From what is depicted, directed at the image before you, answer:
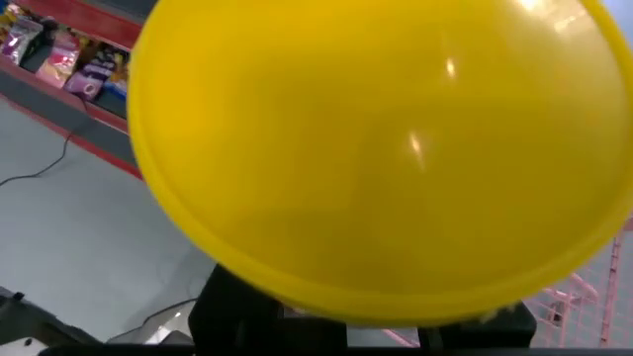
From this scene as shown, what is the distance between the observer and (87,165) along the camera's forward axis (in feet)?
4.305

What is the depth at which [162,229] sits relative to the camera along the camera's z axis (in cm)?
118.9

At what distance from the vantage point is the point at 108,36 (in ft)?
1.369

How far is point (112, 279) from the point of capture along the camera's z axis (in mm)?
1138

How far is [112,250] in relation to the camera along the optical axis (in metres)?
1.176

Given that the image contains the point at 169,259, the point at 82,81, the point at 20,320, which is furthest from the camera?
the point at 169,259

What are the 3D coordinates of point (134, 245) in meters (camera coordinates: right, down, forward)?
(-0.649, 0.236, 1.177)

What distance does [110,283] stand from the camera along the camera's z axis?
3.722 feet

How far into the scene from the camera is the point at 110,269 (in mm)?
1152

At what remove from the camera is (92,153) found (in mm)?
1331

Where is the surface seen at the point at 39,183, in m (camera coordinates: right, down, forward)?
(-1.099, 0.012, 1.307)

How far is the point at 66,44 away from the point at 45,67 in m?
0.092

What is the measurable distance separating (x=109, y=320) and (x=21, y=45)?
2.929 ft

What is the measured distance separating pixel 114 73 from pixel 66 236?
0.711 meters

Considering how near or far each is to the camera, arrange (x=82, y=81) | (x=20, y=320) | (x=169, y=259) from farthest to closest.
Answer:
(x=169, y=259), (x=82, y=81), (x=20, y=320)

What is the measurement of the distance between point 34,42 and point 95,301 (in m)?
0.842

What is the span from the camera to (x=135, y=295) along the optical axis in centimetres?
111.3

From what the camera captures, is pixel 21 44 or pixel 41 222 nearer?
pixel 21 44

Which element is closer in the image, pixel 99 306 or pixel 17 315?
pixel 17 315

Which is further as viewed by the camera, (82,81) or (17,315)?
(82,81)

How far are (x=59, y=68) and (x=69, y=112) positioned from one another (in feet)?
1.728

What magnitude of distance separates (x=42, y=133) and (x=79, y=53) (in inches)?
27.98

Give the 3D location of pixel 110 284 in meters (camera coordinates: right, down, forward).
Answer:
(-0.706, 0.361, 1.133)
